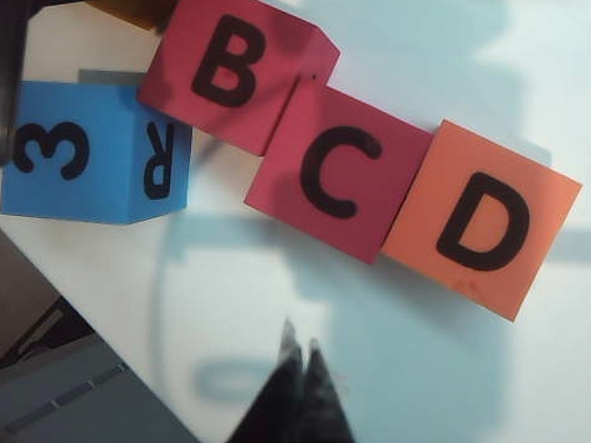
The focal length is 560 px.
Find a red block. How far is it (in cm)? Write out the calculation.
Location: (231, 58)
Edges: (212, 134), (269, 6)
Apparent size = √((269 - 212)² + (134 - 6)²) = 140 px
Physical size ≈ 4.9 cm
Depth = focal length · physical size / apparent size = 560 · 4.9 / 140 = 19.6 cm
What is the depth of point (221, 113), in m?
0.20
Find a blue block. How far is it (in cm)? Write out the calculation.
Location: (102, 158)
Edges: (91, 220), (103, 85)
Apparent size = √((103 - 91)² + (220 - 85)²) = 136 px
Physical size ≈ 4.8 cm
Depth = focal length · physical size / apparent size = 560 · 4.8 / 136 = 19.8 cm
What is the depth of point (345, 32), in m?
0.24
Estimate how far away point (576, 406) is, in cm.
23.2
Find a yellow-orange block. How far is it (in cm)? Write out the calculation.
Location: (482, 214)
Edges: (412, 185), (547, 253)
Apparent size = √((547 - 412)² + (253 - 185)²) = 151 px
Physical size ≈ 4.9 cm
Depth = focal length · physical size / apparent size = 560 · 4.9 / 151 = 18.2 cm
